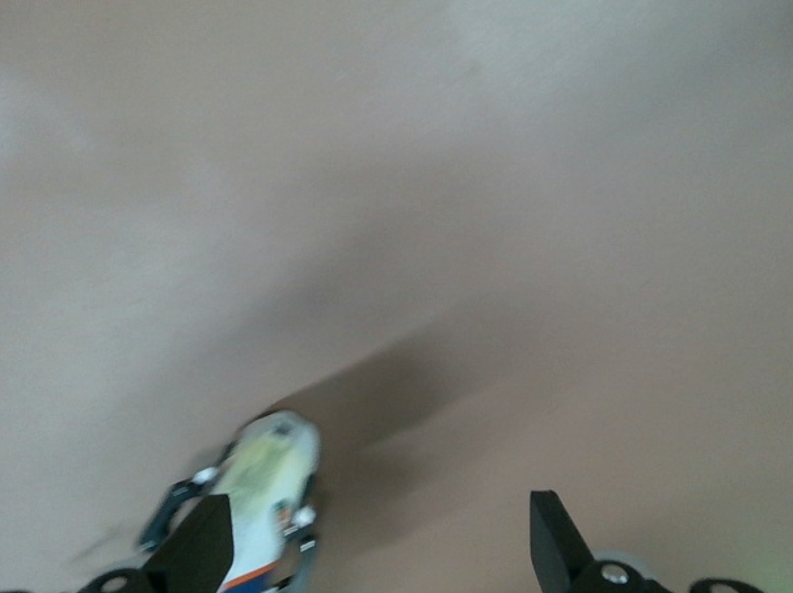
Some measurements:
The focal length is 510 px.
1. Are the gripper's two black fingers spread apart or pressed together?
The two black fingers are spread apart.
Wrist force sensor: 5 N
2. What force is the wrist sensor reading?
5 N
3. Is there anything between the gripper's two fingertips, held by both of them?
No, nothing is gripped between both fingertips
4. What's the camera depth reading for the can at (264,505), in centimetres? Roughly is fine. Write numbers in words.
thirty-six centimetres
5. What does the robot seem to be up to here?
It may be reaching for or moving a small white and yellow object with dark parts on its sides, though one photo doesn't make that certain.
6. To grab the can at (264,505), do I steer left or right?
left
